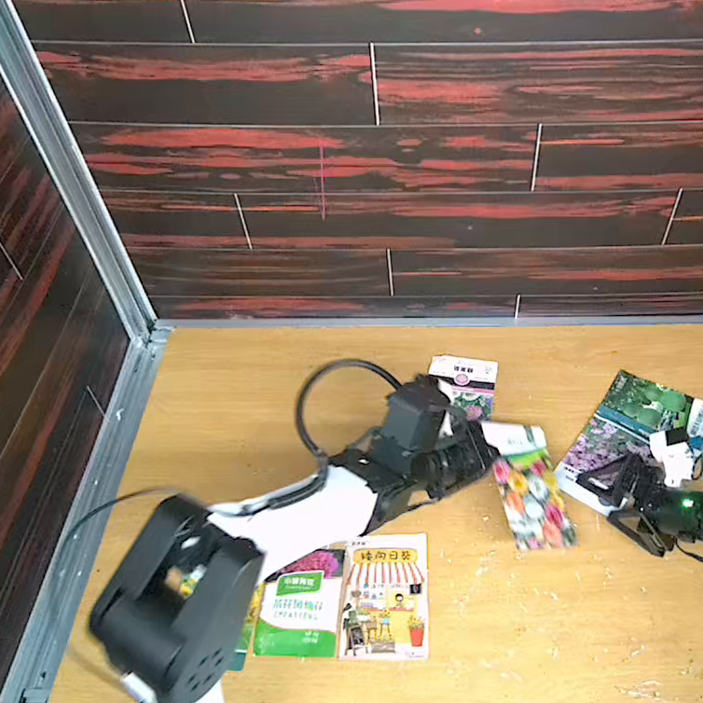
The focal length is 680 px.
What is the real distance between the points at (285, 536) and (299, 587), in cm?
39.8
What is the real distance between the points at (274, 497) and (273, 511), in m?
0.03
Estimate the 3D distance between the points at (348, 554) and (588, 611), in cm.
33.2
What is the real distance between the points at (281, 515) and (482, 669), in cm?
43.0
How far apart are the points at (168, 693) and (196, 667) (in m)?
0.02
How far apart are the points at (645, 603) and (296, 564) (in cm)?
47.1
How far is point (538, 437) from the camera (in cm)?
97.5
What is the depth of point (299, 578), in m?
0.92
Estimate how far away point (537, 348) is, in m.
1.19
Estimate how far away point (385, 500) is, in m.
0.68
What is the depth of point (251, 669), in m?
0.86
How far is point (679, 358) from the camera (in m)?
1.17
